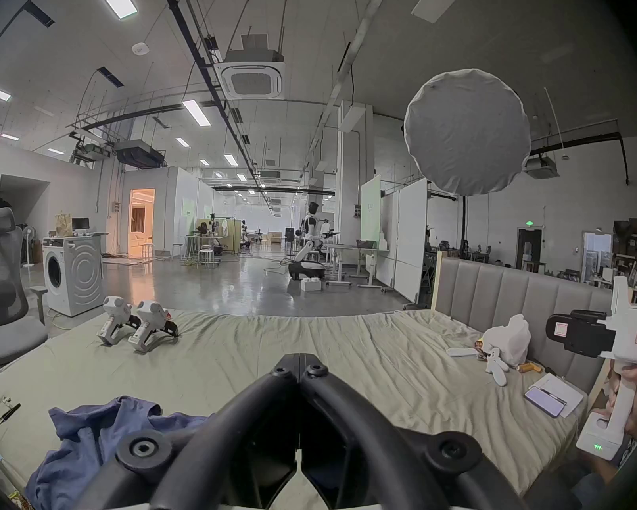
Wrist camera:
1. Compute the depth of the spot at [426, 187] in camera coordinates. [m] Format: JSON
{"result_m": 2.72}
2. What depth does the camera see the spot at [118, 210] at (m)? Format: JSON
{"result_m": 5.30}
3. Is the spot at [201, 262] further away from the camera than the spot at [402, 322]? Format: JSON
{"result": true}
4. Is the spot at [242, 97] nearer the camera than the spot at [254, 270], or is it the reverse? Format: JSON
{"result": "spot at [242, 97]"}
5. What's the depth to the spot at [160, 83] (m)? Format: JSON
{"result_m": 3.83}
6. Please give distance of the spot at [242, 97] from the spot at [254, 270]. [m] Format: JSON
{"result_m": 3.75}
